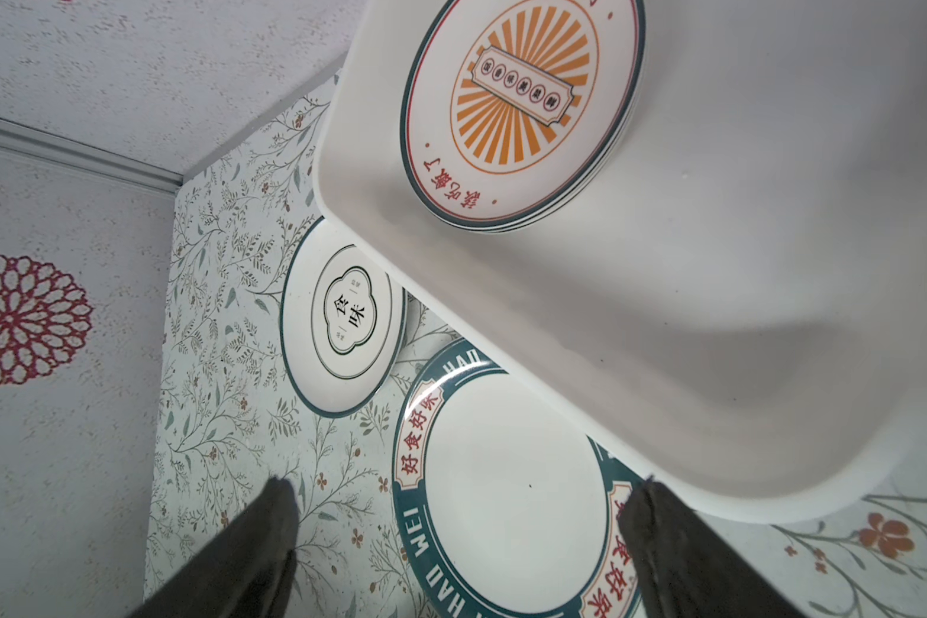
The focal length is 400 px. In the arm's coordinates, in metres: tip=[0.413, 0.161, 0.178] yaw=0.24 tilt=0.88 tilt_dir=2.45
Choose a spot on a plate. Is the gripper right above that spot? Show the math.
Plate: at (341, 304)
Spot straight below the gripper: (595, 452)
Offset right in the picture: about -0.266 m
Offset up in the picture: about 0.088 m
Picture right, in the arm's axes = (cos(yaw), sin(yaw)) = (cos(0.24), sin(0.24)) = (0.971, 0.238)
Picture up, in the arm's axes = (-sin(yaw), cos(yaw)) = (-0.238, 0.971)
Move = offset right * picture right + offset up * picture up = -0.266 * (0.971, 0.238) + 0.088 * (-0.238, 0.971) = (-0.279, 0.022) m
Target = tip + move = (0.413, 0.161) + (-0.279, 0.022) = (0.134, 0.183) m
Length of the move = sqrt((-0.279)^2 + 0.022^2) = 0.280 m
Lined up (within 0.02 m)? 0.280 >= 0.02, so no
